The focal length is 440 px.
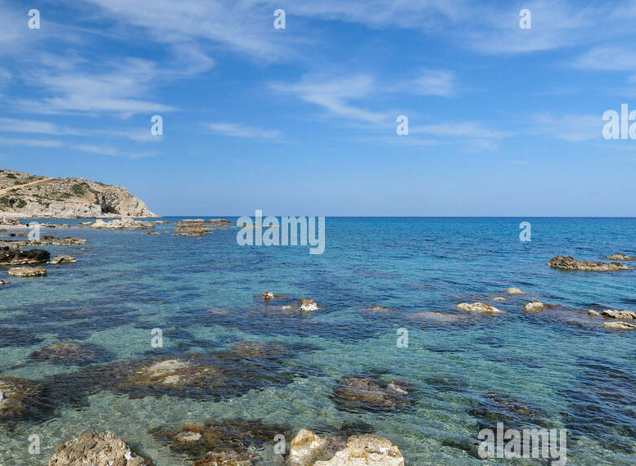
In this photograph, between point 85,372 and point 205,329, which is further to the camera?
point 205,329

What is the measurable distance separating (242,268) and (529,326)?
125 ft

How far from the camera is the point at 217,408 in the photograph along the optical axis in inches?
595

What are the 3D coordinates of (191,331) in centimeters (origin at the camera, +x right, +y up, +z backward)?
(-774, -608, -2555)

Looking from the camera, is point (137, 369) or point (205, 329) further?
point (205, 329)

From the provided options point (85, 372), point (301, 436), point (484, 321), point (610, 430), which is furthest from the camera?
point (484, 321)

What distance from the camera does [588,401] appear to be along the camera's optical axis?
1736 cm

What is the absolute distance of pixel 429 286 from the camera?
45151mm

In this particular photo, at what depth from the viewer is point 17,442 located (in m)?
11.8

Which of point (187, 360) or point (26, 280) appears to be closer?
point (187, 360)

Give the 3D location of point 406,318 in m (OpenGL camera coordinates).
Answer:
(5.95, -6.09, -30.56)

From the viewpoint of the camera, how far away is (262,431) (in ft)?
44.7

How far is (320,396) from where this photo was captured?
1675cm

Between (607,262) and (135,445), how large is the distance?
2788 inches

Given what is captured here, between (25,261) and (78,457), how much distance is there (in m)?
50.4

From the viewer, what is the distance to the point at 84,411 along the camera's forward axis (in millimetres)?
14112

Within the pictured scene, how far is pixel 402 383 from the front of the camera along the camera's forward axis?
60.1 ft

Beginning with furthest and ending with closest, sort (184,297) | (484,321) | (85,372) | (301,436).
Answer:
(184,297), (484,321), (85,372), (301,436)

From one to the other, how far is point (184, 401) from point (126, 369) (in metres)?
4.46

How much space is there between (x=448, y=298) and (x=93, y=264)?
44302 millimetres

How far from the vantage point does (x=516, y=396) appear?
57.5 feet

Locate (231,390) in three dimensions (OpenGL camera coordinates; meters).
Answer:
(-3.53, -6.37, -16.78)

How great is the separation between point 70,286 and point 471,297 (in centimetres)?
3636
